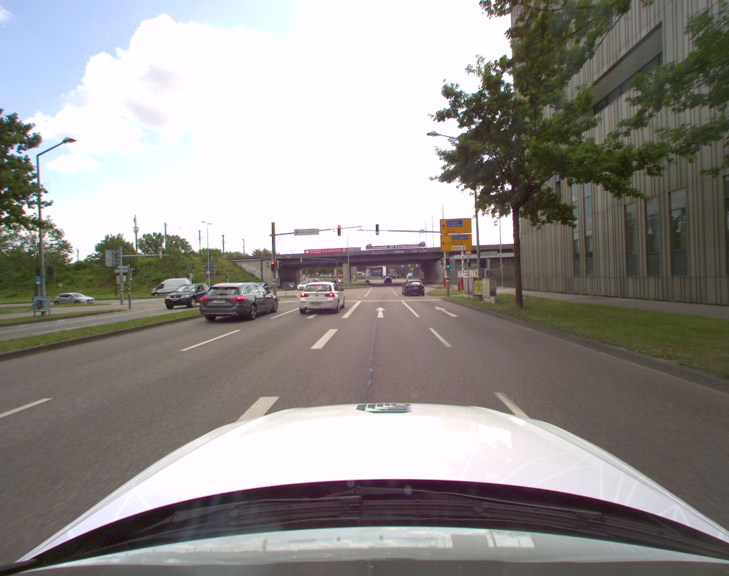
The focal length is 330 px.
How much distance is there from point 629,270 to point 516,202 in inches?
322

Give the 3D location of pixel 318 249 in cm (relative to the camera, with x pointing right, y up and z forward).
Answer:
(-932, 790, 6894)

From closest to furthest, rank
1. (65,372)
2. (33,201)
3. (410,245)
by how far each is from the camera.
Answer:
(65,372) < (33,201) < (410,245)

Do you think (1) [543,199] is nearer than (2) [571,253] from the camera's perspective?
Yes

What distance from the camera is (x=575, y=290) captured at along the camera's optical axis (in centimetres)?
2114

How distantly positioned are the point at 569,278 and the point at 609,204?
5800 mm

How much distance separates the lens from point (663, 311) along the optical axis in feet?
37.1

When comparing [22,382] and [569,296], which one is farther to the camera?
[569,296]

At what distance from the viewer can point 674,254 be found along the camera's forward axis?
542 inches

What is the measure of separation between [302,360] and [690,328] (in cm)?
914

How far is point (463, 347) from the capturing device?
731cm

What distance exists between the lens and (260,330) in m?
10.4

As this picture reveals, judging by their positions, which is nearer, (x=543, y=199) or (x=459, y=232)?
(x=543, y=199)

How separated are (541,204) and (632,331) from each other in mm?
10195

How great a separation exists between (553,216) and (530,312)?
5.73m

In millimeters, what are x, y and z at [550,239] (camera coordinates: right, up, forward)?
(13854, 3581, 23968)

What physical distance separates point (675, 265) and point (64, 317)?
31.8 m

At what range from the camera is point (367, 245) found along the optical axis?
6702cm

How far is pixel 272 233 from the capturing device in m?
27.0

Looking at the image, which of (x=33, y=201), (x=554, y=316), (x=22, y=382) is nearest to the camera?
(x=22, y=382)

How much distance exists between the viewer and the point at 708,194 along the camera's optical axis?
12099 millimetres

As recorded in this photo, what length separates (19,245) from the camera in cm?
3598

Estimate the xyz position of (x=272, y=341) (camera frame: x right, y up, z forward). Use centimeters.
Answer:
(-230, -130, 849)
